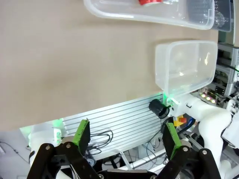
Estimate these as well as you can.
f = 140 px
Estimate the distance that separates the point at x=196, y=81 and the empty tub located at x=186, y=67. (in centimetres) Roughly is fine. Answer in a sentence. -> The vector from the point at x=196, y=81 to the empty tub located at x=186, y=67 has a length of 10 cm.
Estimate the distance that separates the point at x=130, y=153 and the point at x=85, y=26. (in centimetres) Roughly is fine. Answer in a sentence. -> The vector from the point at x=130, y=153 to the point at x=85, y=26 has a length of 85 cm.
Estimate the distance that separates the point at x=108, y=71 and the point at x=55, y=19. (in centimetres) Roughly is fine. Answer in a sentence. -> The vector from the point at x=108, y=71 to the point at x=55, y=19 has a length of 25 cm.
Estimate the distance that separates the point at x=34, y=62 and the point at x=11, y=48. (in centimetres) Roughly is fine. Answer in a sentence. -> The vector from the point at x=34, y=62 to the point at x=11, y=48 has a length of 9 cm.
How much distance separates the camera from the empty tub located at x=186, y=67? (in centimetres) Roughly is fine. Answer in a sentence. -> The empty tub located at x=186, y=67 lies at roughly 60 cm from the camera.
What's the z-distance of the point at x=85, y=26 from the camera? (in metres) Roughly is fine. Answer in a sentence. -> In camera coordinates, the point at x=85, y=26 has a depth of 0.37 m.
